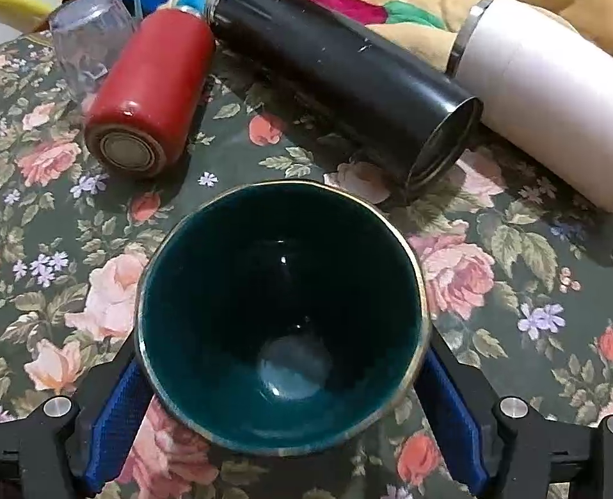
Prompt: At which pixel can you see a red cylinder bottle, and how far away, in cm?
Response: (150, 93), 18.5 cm

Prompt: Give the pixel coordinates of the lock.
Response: I can't tell, because I don't see any lock.

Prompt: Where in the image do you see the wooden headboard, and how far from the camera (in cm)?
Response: I can't tell, because I don't see any wooden headboard.

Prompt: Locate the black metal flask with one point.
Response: (345, 80)

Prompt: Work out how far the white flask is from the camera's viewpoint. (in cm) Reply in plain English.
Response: 16.3 cm, roughly.

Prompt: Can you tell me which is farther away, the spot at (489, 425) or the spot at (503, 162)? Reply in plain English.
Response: Probably the spot at (503, 162).

